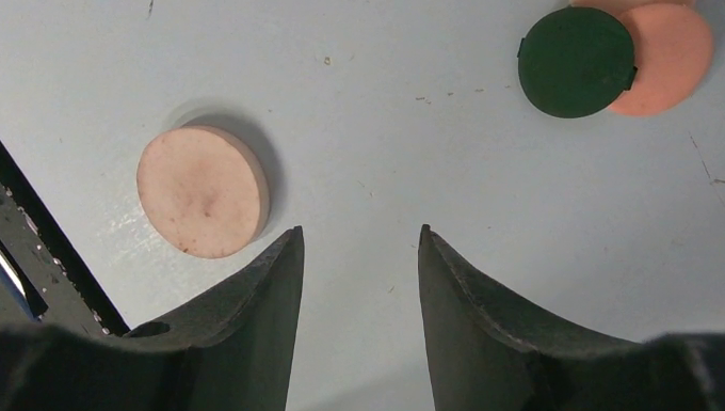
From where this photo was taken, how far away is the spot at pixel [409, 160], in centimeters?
I'd say 26.3 centimeters.
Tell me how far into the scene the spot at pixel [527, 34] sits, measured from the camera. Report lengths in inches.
Close to 8.7 inches.
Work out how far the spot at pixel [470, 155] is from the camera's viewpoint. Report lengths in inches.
10.0 inches from the camera.
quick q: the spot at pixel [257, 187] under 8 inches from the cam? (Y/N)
N.
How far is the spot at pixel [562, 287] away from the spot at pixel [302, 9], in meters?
0.216 meters or so.
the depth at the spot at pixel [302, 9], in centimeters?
About 25.0 centimeters from the camera.
